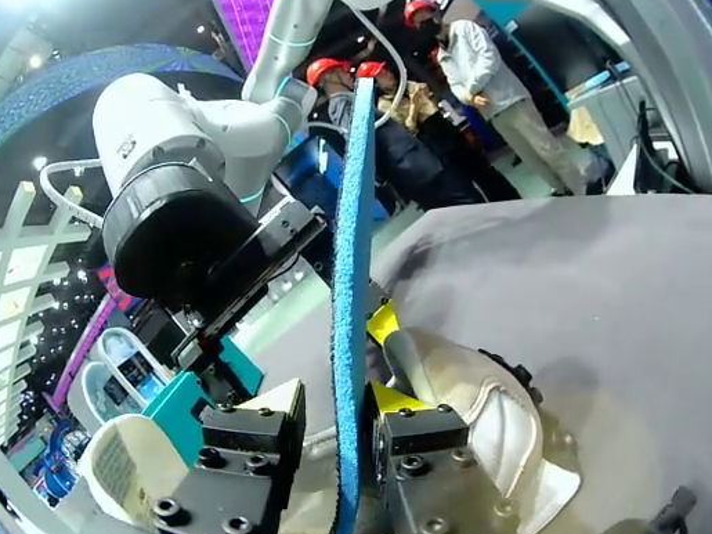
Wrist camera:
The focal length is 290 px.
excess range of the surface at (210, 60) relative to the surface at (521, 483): 3.618 m
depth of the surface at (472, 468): 0.061 m
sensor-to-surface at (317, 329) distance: 0.679 m
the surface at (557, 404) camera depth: 0.135 m
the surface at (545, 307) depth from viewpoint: 0.213 m
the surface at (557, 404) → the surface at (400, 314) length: 0.296 m
